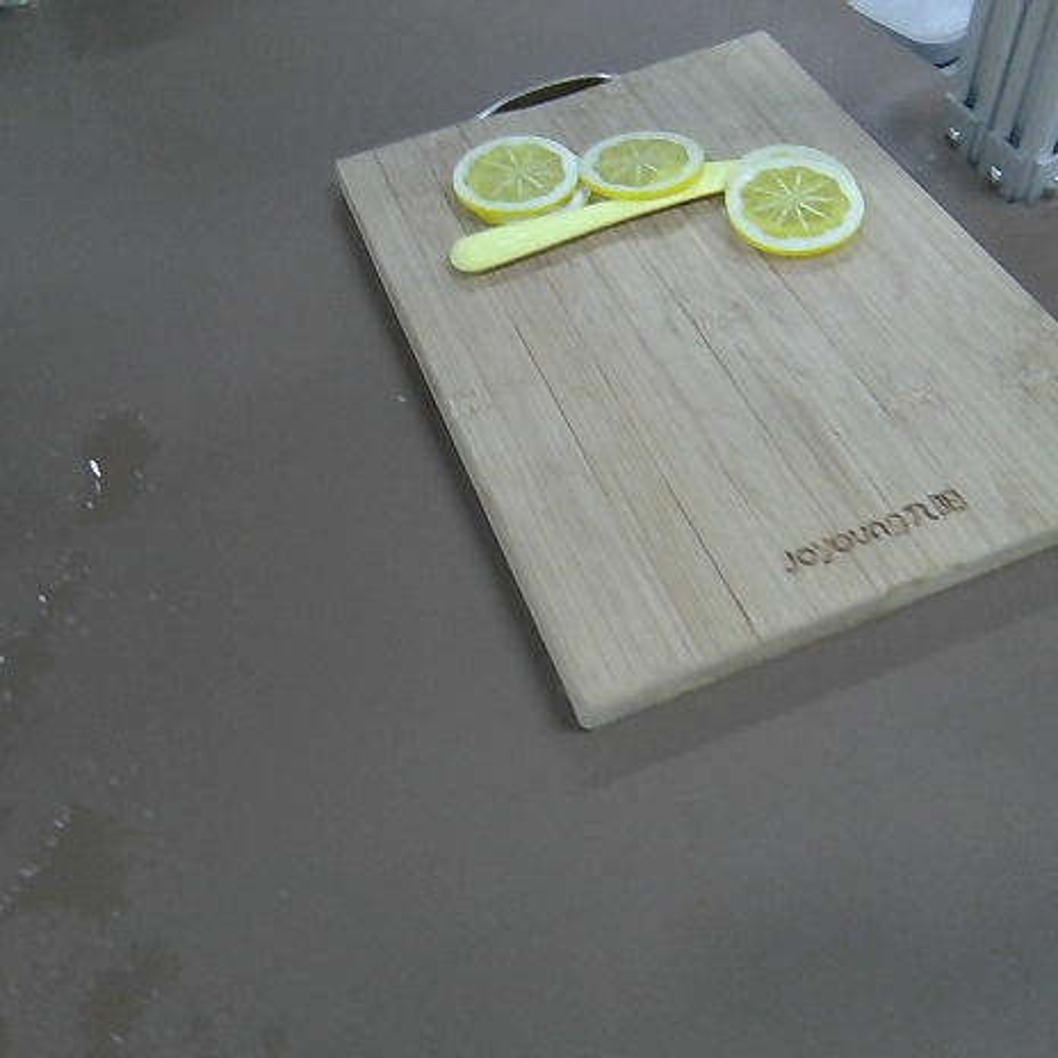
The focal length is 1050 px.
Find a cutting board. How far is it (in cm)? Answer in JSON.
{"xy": [730, 434], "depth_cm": 40.1}
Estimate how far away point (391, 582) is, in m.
0.396
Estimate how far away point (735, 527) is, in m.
0.377
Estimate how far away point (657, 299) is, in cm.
44.6
